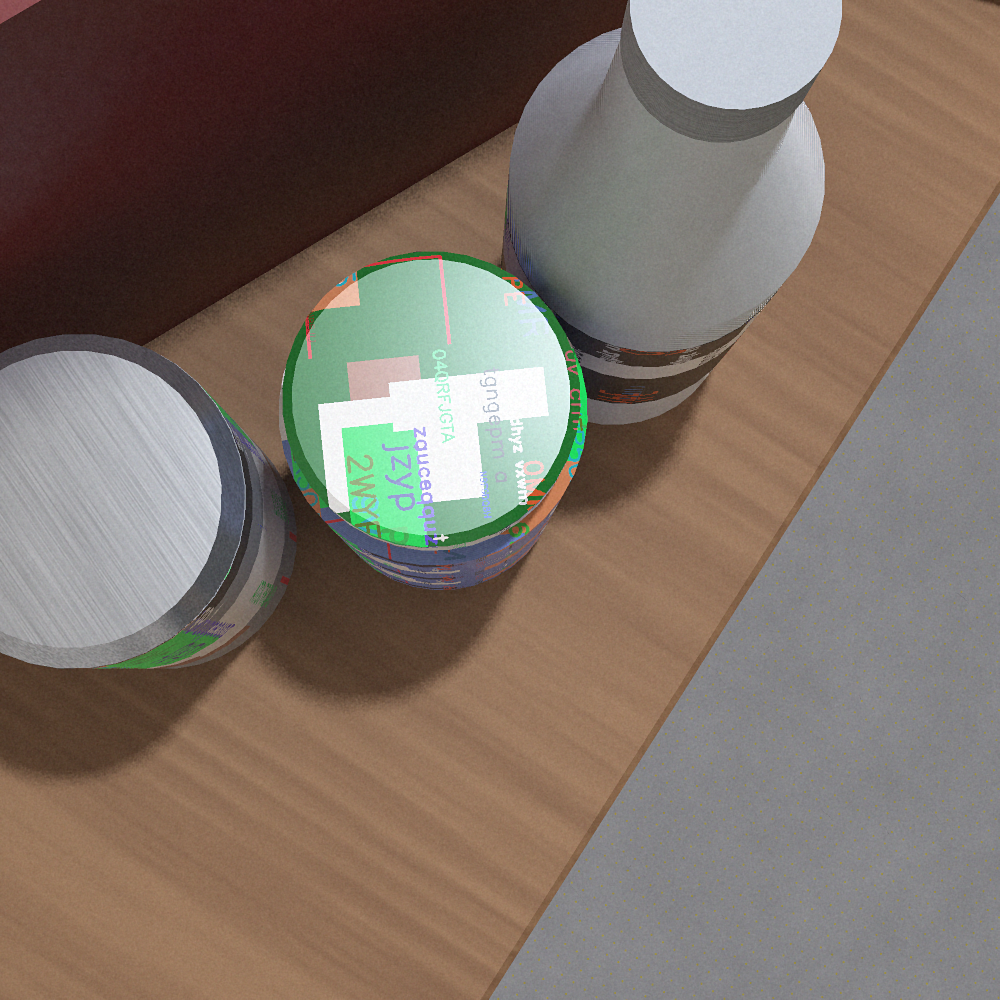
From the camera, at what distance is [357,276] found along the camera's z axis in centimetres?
35.3

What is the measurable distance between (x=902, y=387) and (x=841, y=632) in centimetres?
17.6

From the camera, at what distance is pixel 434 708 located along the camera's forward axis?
48.9 cm

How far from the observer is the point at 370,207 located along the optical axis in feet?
1.63

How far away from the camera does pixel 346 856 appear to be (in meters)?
0.48

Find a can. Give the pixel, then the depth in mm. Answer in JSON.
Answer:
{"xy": [130, 512], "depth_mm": 370}

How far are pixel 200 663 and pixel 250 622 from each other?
3.1 centimetres

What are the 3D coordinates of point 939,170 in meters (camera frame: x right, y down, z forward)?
(0.116, -0.087, 0.503)

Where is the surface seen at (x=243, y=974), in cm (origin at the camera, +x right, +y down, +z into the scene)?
(-6.5, 12.0, 48.2)

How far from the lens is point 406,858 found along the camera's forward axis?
0.48m

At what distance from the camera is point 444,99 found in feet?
1.46

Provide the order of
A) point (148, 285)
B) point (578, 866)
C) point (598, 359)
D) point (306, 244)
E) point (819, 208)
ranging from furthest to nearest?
point (578, 866), point (306, 244), point (148, 285), point (598, 359), point (819, 208)

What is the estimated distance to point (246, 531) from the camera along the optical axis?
381mm

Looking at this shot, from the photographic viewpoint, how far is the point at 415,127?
45.2 centimetres

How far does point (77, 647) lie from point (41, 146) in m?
0.10

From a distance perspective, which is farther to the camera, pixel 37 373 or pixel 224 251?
pixel 224 251

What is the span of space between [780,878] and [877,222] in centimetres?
86.1

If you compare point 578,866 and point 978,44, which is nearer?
point 978,44
